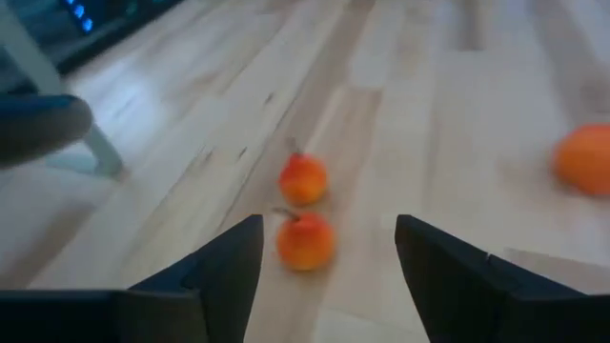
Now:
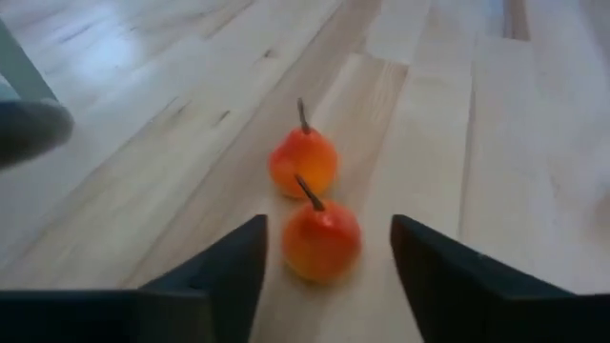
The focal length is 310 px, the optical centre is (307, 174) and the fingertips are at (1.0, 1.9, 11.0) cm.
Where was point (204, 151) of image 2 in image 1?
[230, 182]
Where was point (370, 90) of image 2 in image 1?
[352, 114]
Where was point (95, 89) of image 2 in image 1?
[144, 149]
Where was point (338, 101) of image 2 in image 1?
[328, 127]
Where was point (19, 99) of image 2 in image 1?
[99, 166]
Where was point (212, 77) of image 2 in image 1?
[228, 125]
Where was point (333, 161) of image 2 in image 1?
[322, 175]
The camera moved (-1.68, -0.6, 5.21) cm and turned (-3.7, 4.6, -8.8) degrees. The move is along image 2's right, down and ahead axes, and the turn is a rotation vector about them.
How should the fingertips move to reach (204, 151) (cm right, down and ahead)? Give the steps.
Same point in image 1: (230, 182)
Lens distortion: small
With the camera's turn undone = (230, 182) rotated by (3.7, -4.6, 8.8) degrees = (204, 148)
Parallax in y = 148 - 151 = -3 px, too small to triangulate
Estimated depth: about 16.8 cm
Right of the camera = (x - centre x) * depth / focal length = (204 - 307) * 16.8 / 310 = -5.6 cm
Down from the camera = (y - centre y) * depth / focal length = (151 - 174) * 16.8 / 310 = -1.2 cm
From the fingertips = (right, down, depth) - fingertips = (-5.6, -1.2, 16.8) - (1.0, 1.9, 11.0) = (-6.6, -3.1, 5.8) cm
Would closing now pinch that exact spot? no
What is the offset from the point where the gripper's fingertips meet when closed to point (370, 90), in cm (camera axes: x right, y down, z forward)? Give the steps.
Same point in image 1: (352, 114)
Lens distortion: small
With the camera's turn undone = (352, 114) rotated by (3.7, -4.6, 8.8) degrees = (338, 99)
Parallax in x = 338 - 370 = -32 px
Pixels from centre = 338 - 307 = 31 px
Depth = (focal length * move right - pixels from centre * move ahead) / parallax = (310 * (-1.68) - 31 * 5.21) / (-32) = (-520.8 - 161.51) / (-32) = -682.31 / (-32) = 21.3 cm
Right of the camera = (x - centre x) * depth / focal length = (370 - 307) * 21.3 / 310 = 4.3 cm
Down from the camera = (y - centre y) * depth / focal length = (90 - 174) * 21.3 / 310 = -5.8 cm
From the fingertips = (right, down, depth) - fingertips = (4.3, -5.8, 21.3) - (1.0, 1.9, 11.0) = (3.3, -7.7, 10.3) cm
Would closing now pinch that exact spot? no
